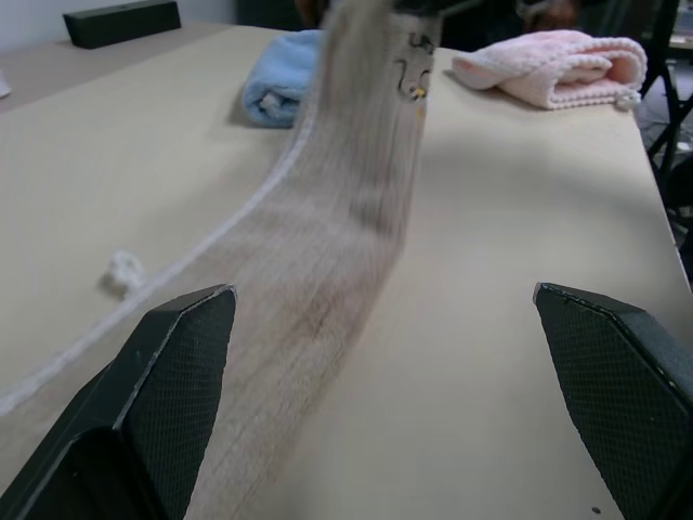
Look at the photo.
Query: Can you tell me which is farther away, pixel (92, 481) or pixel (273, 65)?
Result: pixel (273, 65)
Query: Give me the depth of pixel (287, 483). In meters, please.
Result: about 0.148 meters
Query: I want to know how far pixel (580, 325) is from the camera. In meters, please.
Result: about 0.083 meters
